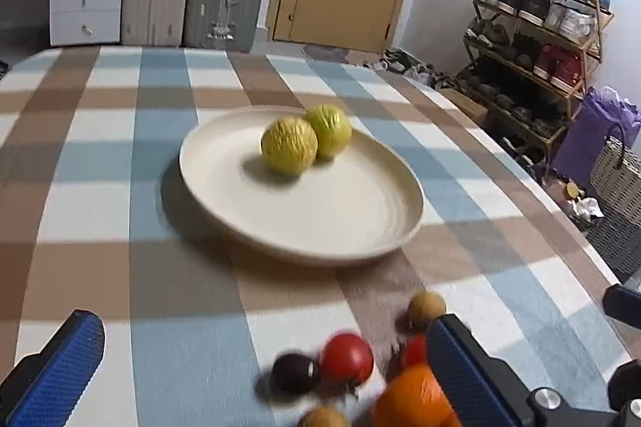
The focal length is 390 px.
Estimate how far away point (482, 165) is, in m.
0.509
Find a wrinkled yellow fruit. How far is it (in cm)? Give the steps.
Location: (290, 138)
Endpoints: (267, 161), (313, 129)
Apparent size = √((313 − 267)² + (161 − 129)²) = 56 px
True size ≈ 5.3 cm
Depth = focal length × true size / apparent size = 390 × 5.3 / 56 = 36.9 cm
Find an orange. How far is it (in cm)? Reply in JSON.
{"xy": [412, 405], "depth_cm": 17.3}
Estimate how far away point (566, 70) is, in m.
1.367
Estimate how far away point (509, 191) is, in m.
0.465
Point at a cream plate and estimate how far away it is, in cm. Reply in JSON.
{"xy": [356, 206], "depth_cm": 36.4}
